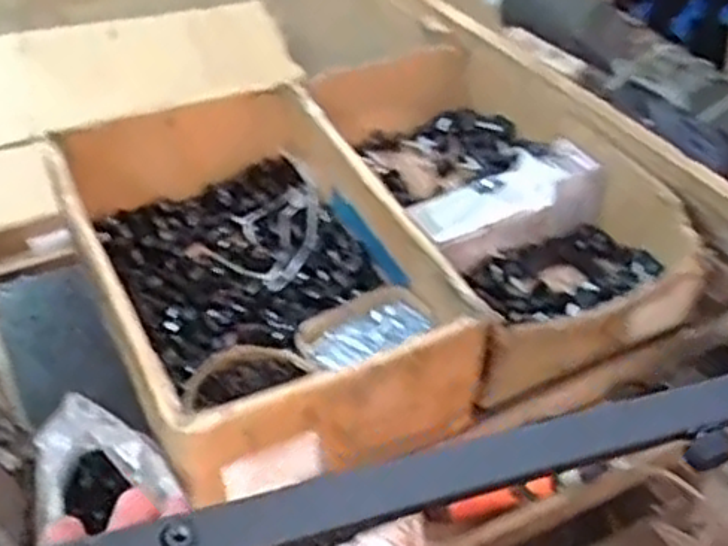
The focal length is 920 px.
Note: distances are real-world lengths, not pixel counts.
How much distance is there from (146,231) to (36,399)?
0.841 feet

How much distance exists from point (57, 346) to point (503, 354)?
0.540 metres

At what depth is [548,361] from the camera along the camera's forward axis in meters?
1.041

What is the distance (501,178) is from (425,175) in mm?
152

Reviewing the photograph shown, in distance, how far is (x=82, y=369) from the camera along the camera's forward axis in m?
1.113

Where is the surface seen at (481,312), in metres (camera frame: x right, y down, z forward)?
(0.121, 0.041, 0.947)

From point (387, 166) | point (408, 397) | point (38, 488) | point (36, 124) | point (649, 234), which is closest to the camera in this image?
point (38, 488)

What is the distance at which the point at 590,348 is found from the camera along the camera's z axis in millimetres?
1036

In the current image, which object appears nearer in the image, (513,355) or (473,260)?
(513,355)

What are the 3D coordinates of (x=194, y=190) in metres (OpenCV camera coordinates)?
(-0.242, -0.119, 1.329)

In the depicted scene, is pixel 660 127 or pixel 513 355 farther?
pixel 660 127

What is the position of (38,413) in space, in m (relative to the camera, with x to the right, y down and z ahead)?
(-0.391, 0.169, 1.122)

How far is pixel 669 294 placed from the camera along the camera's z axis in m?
1.047

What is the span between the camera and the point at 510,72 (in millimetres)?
1351

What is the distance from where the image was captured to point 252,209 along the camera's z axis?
1271 mm

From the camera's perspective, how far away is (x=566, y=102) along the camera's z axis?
1275mm

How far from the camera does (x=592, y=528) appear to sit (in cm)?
137.5

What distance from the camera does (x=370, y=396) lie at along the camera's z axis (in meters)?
0.925

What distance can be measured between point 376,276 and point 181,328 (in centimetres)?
24.9

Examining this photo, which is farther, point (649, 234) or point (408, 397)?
point (649, 234)

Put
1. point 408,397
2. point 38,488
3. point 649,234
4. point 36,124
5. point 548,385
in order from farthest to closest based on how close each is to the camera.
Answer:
point 36,124
point 649,234
point 548,385
point 408,397
point 38,488

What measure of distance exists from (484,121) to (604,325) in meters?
0.511

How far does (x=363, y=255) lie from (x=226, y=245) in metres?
0.197
